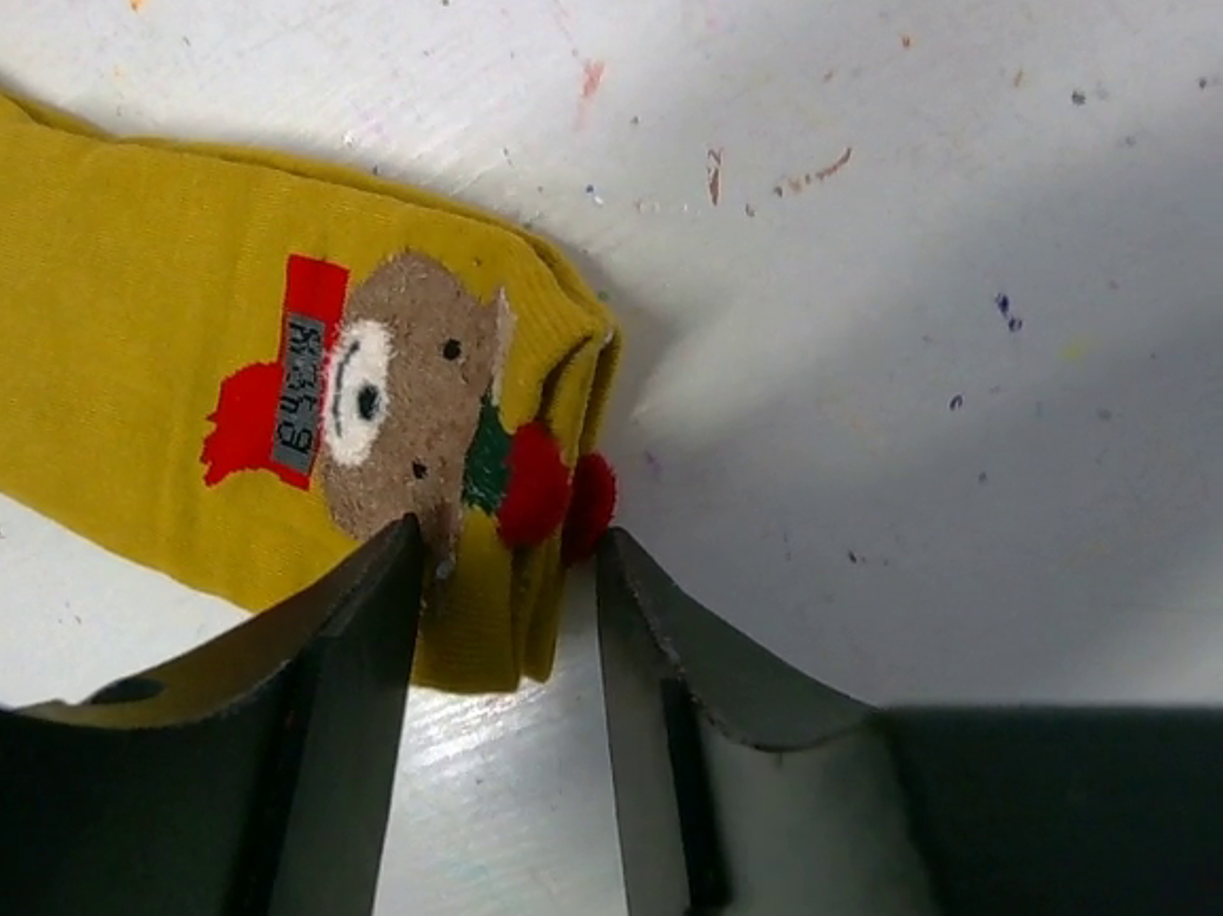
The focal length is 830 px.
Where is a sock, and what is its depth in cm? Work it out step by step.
Position in the image: (227, 359)
Edge pixels: (127, 558), (285, 156)
Size in pixels = √((285 - 127)² + (558 - 156)²) = 432 px
Real size ≈ 8.6 cm
Depth = focal length × real size / size in pixels = 830 × 8.6 / 432 = 16.5 cm
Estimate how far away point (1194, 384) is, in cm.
12.8
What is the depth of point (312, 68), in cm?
15.5
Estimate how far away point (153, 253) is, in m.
0.155
